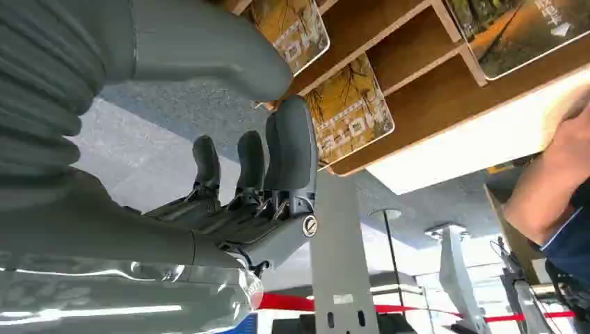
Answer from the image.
Q1. does the spot at pixel column 417, row 86 sit closer to the lens than the spot at pixel column 554, row 33 does
Return JSON.
A1. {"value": false}

Q2. Which one is closer up, the spot at pixel column 397, row 15 or the spot at pixel column 460, row 86? Return JSON.
A2. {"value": "spot at pixel column 397, row 15"}

Q3. Please give distance of the spot at pixel column 397, row 15 from the spot at pixel column 417, row 86. I need it in mm. Return JSON.
A3. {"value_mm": 51}

Q4. Tell me the distance from the camera to the box at pixel column 444, row 104. I need it in mm. Return JSON.
A4. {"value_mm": 154}

Q5. Tell me how far into the scene the spot at pixel column 359, row 115 sits, measured from the camera. I need it in mm. Return JSON.
A5. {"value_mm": 157}

Q6. Distance of the spot at pixel column 335, row 90 from the lens in mm? Return JSON.
A6. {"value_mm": 169}

Q7. What's the straight distance from the spot at pixel column 554, row 33 over to the box at pixel column 444, row 104 in mm? Return JSON.
A7. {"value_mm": 50}

Q8. What's the depth to the spot at pixel column 431, row 131 in mm? Return JSON.
A8. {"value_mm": 154}

